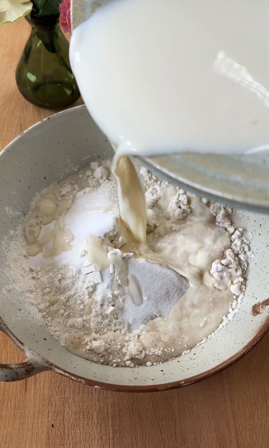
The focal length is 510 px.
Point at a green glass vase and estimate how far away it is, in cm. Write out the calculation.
Position in the image: (46, 66)
Edge pixels: (41, 17), (50, 106)
Span in the image = √((50 - 41)² + (106 - 17)²) = 89 px
True span ≈ 10.0 cm
Distance = focal length × true span / span in the image = 510 × 10.0 / 89 = 57.3 cm
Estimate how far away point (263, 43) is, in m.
0.349
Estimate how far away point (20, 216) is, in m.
0.517
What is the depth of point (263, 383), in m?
0.472
